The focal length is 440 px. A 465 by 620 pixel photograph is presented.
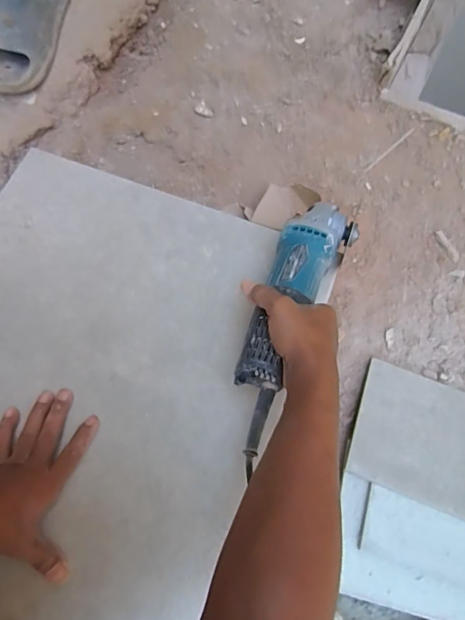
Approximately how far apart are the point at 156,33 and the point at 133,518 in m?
0.714

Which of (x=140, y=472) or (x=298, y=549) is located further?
(x=140, y=472)

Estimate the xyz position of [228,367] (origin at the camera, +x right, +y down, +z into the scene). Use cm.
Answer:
(-0.5, 6.6, 50.4)

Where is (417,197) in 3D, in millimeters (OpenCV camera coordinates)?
(272, -165, 652)

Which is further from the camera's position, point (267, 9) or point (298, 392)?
point (267, 9)

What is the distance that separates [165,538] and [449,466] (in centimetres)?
32.4

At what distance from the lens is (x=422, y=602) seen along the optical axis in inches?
17.63

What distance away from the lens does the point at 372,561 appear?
0.459 metres

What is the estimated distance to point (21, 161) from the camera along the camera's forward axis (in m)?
0.617

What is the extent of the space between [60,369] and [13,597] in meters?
0.227

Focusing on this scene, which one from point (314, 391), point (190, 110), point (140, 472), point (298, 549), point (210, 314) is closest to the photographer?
point (298, 549)

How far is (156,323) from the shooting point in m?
0.526

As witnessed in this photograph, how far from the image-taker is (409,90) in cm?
78.5

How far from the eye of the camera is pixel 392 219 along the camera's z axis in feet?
2.102

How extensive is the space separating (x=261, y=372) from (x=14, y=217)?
1.285ft

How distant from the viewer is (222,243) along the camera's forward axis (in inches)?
22.38

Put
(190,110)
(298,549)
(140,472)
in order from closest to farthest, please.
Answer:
(298,549)
(140,472)
(190,110)

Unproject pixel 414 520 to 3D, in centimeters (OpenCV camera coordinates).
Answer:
(19.6, 22.7, 46.6)

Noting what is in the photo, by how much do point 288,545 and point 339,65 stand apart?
711mm

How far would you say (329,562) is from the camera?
0.263 meters

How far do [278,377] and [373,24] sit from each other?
2.154 feet

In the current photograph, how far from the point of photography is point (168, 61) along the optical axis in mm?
705
